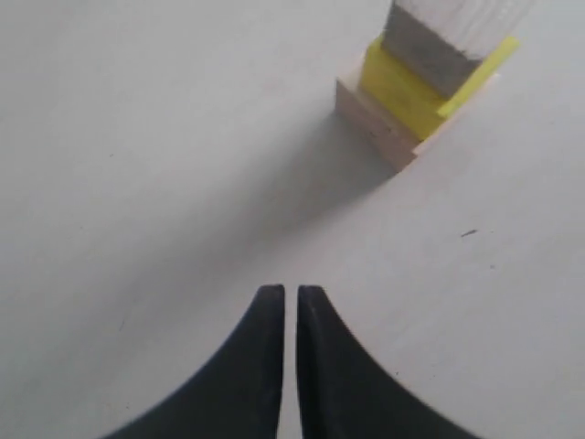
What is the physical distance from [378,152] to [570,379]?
23.9 cm

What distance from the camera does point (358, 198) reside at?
391mm

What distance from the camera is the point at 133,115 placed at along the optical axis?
416 mm

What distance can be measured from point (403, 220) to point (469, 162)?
7.5 centimetres

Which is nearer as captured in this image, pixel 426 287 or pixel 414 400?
pixel 414 400

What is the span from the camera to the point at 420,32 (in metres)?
0.212

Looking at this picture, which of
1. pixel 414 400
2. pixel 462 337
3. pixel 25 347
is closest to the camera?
pixel 414 400

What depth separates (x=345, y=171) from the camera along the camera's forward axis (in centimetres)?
39.4

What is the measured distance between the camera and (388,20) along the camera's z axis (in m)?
0.226

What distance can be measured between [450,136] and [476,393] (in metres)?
0.214

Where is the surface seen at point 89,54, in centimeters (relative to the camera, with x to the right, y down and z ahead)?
(-18.9, -13.5, 42.5)

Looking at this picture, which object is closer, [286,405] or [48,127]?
[286,405]

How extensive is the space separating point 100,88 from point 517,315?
41.6 centimetres

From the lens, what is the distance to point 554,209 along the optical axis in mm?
378

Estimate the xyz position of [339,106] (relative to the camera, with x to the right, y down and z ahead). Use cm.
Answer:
(4.1, -7.8, 38.0)

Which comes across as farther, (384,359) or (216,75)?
(216,75)

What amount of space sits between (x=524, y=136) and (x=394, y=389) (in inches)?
14.60

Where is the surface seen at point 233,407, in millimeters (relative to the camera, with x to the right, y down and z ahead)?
(-8, 30, 65)

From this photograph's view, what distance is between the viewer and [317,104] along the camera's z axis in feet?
1.320

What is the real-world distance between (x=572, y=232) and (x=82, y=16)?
0.476 metres

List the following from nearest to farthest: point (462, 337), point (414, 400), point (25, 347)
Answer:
point (414, 400) < point (462, 337) < point (25, 347)

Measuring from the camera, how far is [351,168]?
0.394 metres

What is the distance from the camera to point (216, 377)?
74 millimetres
